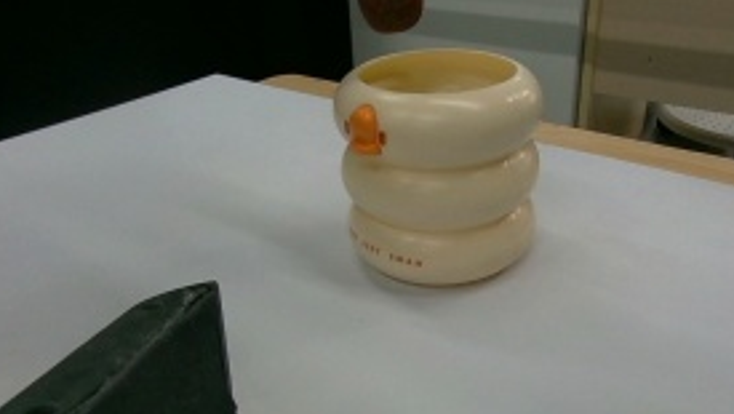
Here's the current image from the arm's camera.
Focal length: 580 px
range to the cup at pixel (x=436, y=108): 9.8 in
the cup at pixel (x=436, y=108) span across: 3.8 in
